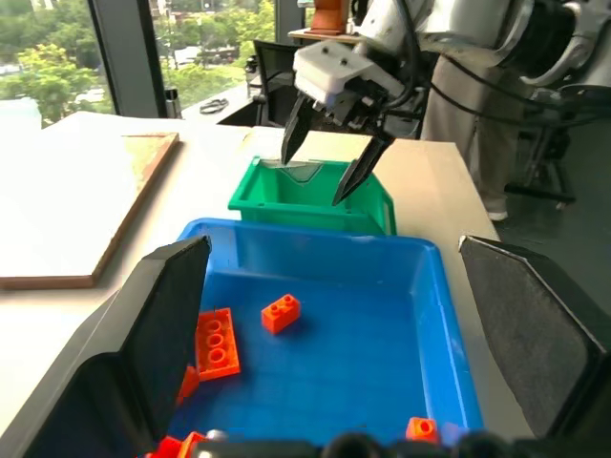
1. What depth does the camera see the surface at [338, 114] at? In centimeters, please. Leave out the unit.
29.6
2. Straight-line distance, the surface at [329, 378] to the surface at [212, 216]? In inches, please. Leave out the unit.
10.1
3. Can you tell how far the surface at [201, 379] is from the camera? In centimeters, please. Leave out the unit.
26.7
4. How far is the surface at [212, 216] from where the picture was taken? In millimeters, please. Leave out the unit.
459
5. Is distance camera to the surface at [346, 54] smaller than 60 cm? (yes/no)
yes
